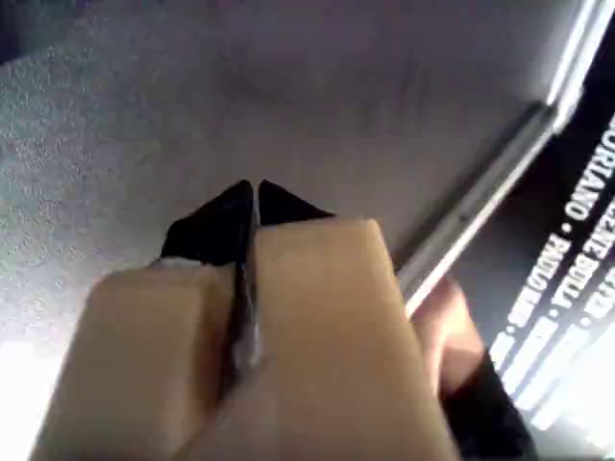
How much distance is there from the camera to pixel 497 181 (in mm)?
451
